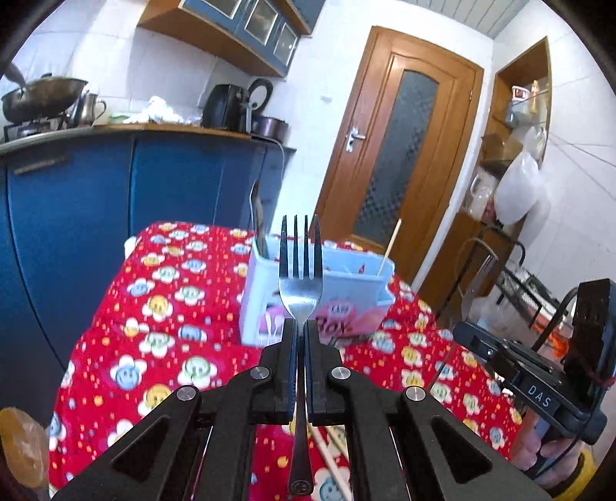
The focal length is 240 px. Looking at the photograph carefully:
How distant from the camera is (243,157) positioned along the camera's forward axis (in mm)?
1030

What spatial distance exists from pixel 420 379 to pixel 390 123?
1538 millimetres

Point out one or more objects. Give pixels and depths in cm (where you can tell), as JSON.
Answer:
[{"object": "red flower-print tablecloth", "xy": [154, 308], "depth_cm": 25.4}, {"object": "pale blue utensil caddy", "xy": [346, 278], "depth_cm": 24.0}, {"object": "single chopstick", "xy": [389, 247]}, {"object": "steel fork", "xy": [298, 281], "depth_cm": 13.0}, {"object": "knife", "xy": [256, 220], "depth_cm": 24.1}]

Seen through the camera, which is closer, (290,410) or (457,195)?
(290,410)

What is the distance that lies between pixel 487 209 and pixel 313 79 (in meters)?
1.386

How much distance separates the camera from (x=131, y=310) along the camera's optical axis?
236 millimetres

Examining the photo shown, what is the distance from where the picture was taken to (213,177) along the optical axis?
0.886 m

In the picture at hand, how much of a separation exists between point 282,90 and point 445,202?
1.389 m

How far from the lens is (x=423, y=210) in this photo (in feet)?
4.742

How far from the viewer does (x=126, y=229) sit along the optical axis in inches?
22.18

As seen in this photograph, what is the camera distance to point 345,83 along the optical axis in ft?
4.124

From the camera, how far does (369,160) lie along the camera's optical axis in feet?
4.654

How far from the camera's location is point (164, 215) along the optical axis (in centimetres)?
70.5

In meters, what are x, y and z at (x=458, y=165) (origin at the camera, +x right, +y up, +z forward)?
(1.043, 0.665, 1.248)

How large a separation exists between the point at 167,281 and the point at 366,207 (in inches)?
57.43

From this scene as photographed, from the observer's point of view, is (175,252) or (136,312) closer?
(136,312)

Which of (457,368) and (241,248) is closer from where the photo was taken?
(457,368)

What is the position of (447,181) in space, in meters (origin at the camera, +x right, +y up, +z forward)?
(0.976, 0.555, 1.318)
